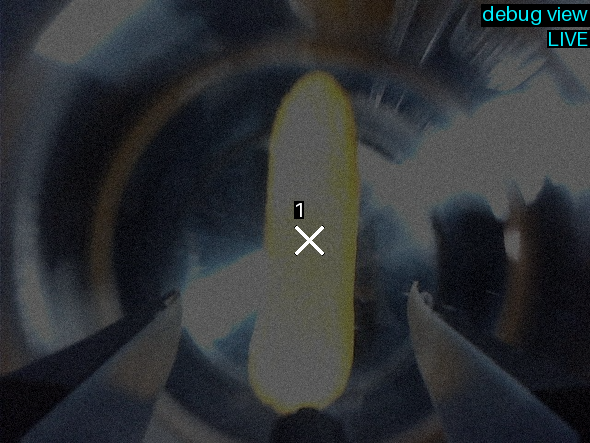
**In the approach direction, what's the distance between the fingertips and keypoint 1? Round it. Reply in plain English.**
Keypoint 1: 4 centimeters.

